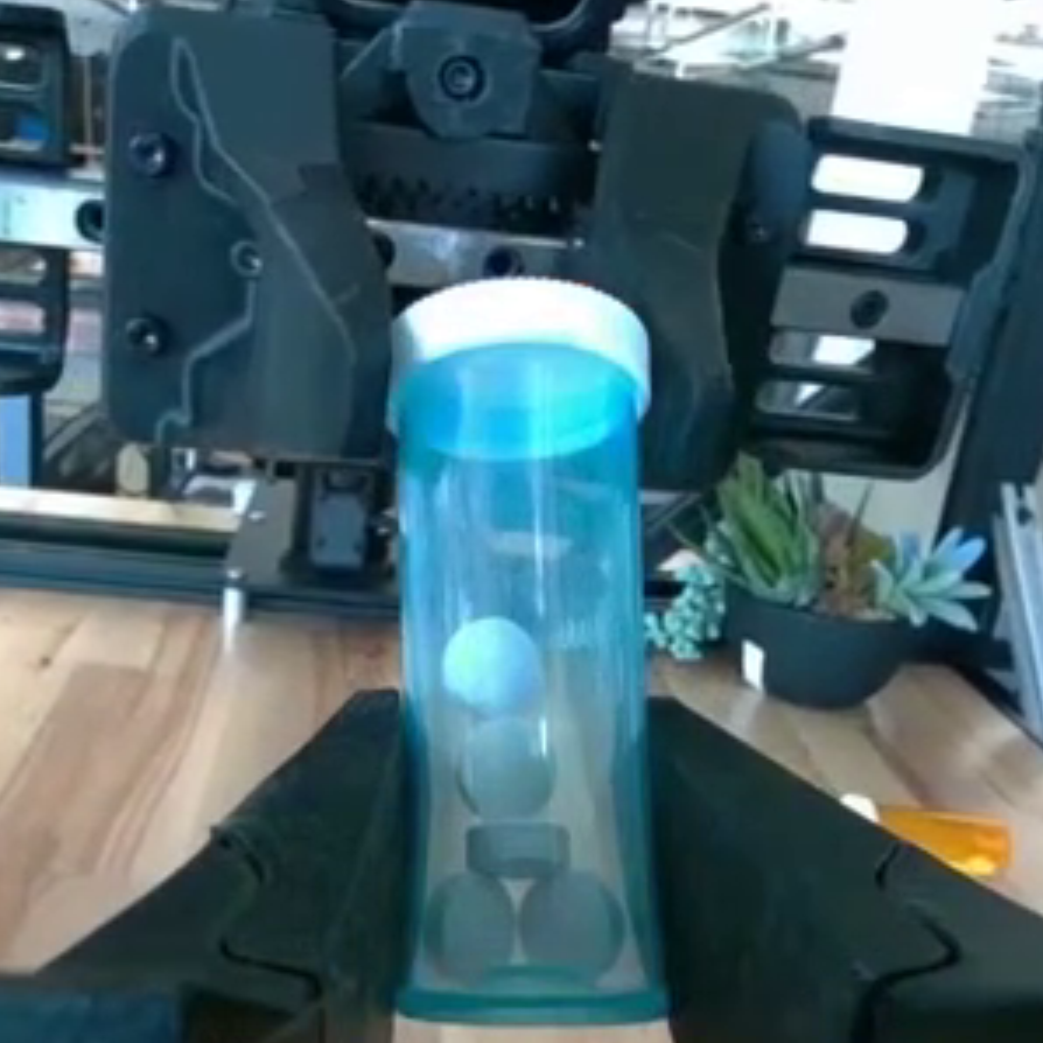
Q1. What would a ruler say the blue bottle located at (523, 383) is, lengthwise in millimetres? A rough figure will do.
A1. 63 millimetres.

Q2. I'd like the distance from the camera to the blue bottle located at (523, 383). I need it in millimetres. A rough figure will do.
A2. 103 millimetres.

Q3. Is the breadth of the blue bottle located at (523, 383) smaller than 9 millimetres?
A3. No.

